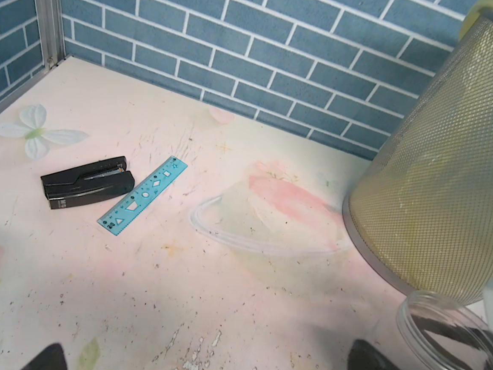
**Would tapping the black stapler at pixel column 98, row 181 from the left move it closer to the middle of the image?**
Yes

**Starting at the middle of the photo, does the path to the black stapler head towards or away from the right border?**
Away from

